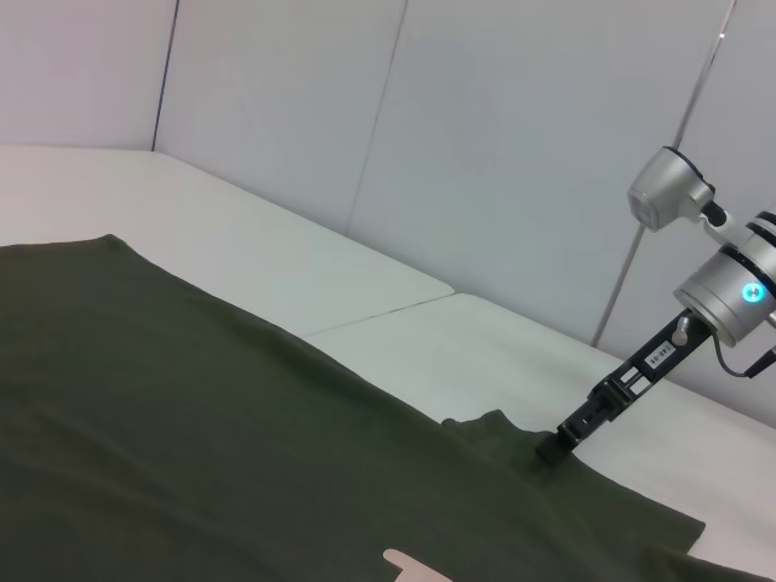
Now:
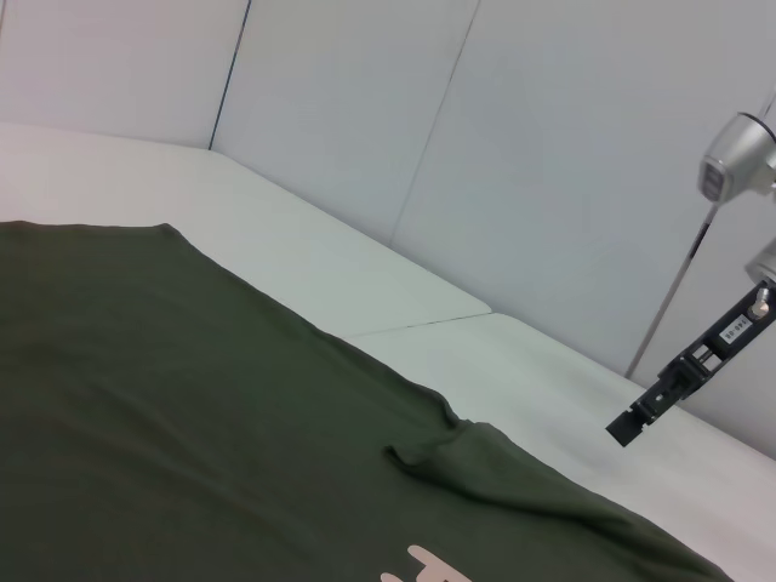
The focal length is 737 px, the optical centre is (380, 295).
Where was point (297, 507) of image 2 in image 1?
[264, 524]
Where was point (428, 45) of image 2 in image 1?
[366, 26]
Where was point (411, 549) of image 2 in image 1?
[386, 554]
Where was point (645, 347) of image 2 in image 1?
[608, 314]
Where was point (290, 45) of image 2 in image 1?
[225, 37]
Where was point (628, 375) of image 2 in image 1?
[595, 342]
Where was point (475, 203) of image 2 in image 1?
[428, 184]
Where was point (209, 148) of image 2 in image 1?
[151, 149]
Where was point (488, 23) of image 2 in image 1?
out of view
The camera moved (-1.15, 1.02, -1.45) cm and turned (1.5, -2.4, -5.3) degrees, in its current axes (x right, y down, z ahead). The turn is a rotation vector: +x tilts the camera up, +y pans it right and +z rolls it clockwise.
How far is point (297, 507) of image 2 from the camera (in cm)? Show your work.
In image 1: (264, 524)
Lens distortion: small
Corrected for the turn = (264, 524) rotated by (-1.5, 2.4, 5.3) degrees = (273, 533)
Parallax in y = 533 - 507 = 26 px
Pixels from centre = 533 - 295 = 238 px
Depth = (focal length * move down - pixels from centre * move ahead) / parallax = (737 * 1.02 - 238 * (-1.45)) / 26 = (751.74 - (-345.1)) / 26 = 1096.84 / 26 = 42.2 cm
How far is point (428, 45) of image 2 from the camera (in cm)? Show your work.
In image 1: (366, 26)
Lens distortion: small
Corrected for the turn = (366, 26) rotated by (-1.5, 2.4, 5.3) degrees = (421, 49)
Parallax in x = 421 - 428 = -7 px, too small to triangulate
Depth ~ 99.0 cm
